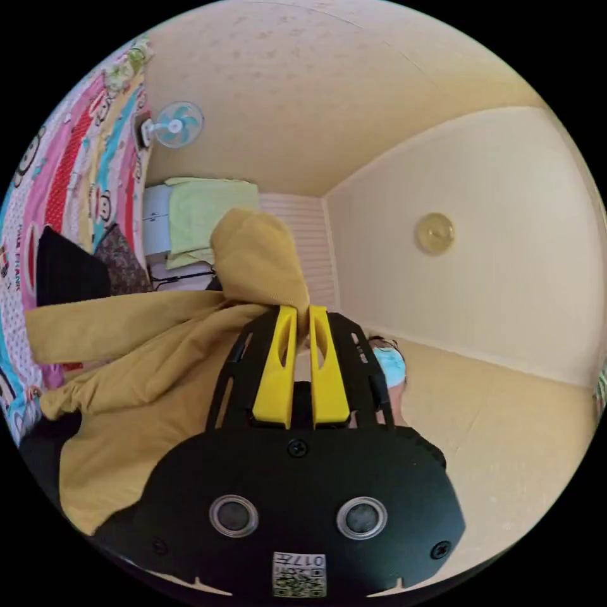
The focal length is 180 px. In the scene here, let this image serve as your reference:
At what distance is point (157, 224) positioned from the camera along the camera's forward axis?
4.294ft

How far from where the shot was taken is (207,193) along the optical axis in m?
1.55

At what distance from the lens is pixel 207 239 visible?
5.384 ft

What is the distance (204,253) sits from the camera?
5.598 feet

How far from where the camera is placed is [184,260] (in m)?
1.63

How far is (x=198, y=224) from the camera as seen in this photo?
1561mm

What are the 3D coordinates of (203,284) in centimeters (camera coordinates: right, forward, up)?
(-123.9, 190.2, 29.9)

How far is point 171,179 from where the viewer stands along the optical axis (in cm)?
126.4

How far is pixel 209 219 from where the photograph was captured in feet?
5.30

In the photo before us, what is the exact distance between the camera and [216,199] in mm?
1622
